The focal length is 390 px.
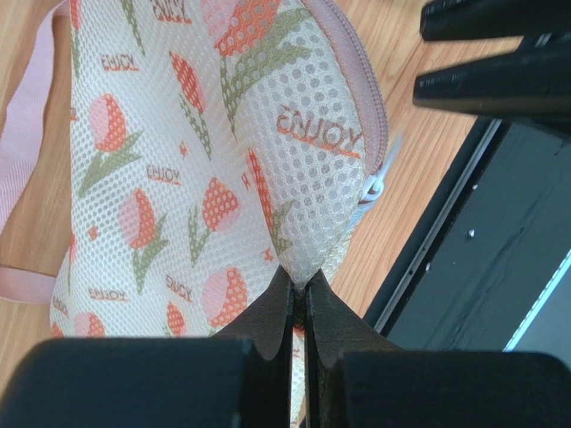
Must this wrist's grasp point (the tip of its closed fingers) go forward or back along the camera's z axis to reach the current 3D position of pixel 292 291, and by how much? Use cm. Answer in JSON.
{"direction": "back", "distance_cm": 3.8}

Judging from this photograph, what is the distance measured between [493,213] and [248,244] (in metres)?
0.229

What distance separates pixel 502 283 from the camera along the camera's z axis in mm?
317

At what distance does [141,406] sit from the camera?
0.101 ft

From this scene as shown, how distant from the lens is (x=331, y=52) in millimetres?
100

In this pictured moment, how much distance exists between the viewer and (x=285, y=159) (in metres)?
0.108

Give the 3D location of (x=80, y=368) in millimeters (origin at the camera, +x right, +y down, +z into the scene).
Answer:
(-17, 13, 33)

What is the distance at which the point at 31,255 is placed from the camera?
9.78 inches

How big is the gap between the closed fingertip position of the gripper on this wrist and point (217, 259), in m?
0.039

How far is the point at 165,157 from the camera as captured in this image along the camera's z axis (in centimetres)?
18.7

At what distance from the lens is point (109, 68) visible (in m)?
0.192

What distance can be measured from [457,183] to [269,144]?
223 millimetres

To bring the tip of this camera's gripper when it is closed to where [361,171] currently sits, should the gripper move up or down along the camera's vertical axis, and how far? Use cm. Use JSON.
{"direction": "up", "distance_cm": 3.2}

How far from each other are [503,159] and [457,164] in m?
0.037

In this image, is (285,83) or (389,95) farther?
(389,95)

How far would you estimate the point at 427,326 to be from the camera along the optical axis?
0.320 m

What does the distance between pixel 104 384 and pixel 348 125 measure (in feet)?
0.274

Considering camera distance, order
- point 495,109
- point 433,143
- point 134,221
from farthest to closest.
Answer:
point 433,143 → point 134,221 → point 495,109

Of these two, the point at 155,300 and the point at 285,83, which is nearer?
the point at 285,83

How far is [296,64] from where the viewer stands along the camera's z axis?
102 millimetres

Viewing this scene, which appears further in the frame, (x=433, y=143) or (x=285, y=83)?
(x=433, y=143)

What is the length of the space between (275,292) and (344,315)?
0.024 metres

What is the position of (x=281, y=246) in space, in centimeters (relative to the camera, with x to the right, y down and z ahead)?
(-0.1, 1.0, 11.3)

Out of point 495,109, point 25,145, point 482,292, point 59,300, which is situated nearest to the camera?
point 495,109

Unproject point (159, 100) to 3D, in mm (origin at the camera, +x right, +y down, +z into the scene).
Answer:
(-58, -52, 180)

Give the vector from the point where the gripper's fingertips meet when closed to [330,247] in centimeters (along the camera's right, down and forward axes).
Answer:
(0.7, -1.1, -3.9)

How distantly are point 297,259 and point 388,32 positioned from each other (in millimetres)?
192
